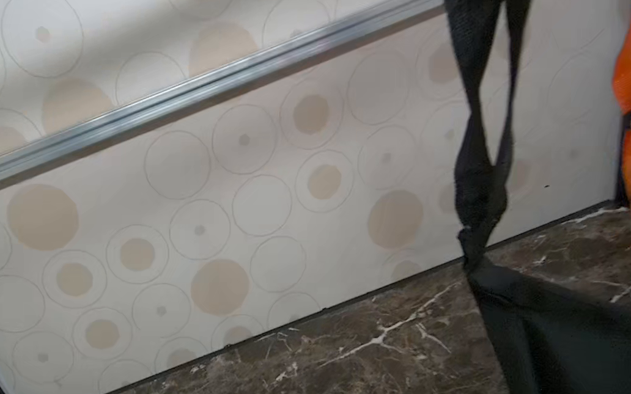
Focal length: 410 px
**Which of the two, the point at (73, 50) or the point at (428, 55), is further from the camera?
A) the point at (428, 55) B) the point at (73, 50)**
A

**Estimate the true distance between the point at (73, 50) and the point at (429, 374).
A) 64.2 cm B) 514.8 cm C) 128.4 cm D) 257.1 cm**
A

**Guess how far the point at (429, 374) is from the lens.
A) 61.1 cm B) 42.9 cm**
A

